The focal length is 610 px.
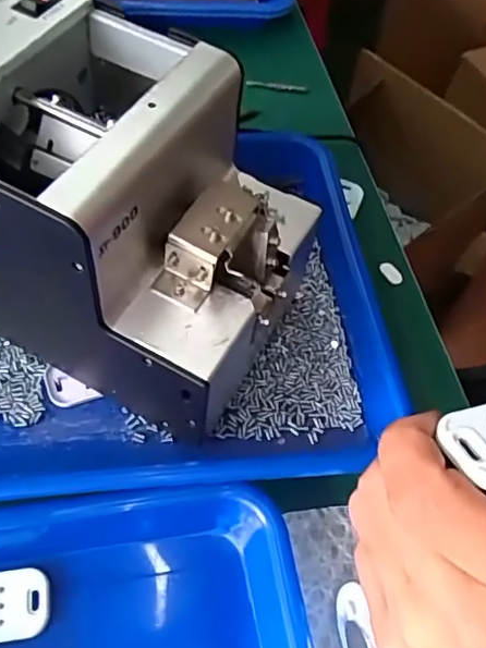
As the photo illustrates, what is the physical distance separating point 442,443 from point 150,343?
0.431 ft

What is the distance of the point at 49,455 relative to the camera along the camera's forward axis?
0.313 m

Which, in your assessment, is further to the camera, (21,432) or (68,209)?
(21,432)

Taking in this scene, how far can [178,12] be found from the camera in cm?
51.1

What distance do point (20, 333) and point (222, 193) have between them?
0.145 m

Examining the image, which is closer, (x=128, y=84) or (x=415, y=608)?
(x=415, y=608)

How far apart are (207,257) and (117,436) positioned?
0.119 metres

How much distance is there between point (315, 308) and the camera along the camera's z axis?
384 millimetres

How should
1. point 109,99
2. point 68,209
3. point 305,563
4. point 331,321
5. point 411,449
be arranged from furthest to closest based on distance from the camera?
point 331,321 > point 109,99 > point 305,563 > point 68,209 > point 411,449

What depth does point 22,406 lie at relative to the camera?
0.328 meters

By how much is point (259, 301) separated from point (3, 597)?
0.181m

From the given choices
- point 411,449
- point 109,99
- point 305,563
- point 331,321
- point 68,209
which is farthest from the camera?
point 331,321

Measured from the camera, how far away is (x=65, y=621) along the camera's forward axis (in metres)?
0.280

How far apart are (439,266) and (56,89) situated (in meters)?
0.807

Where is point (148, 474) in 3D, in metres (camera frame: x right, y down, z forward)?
(-0.046, 0.072, 0.292)

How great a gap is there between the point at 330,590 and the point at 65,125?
251mm

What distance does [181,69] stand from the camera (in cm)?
27.0

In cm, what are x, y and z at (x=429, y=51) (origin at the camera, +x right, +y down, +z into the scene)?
(48.1, -70.4, 159.8)

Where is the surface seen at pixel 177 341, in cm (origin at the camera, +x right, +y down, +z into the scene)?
(-3.0, 0.8, 27.3)

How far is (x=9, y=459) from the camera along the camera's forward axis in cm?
31.0

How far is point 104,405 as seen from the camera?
335 mm

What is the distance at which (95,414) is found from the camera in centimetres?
33.3

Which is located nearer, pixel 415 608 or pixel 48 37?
pixel 415 608
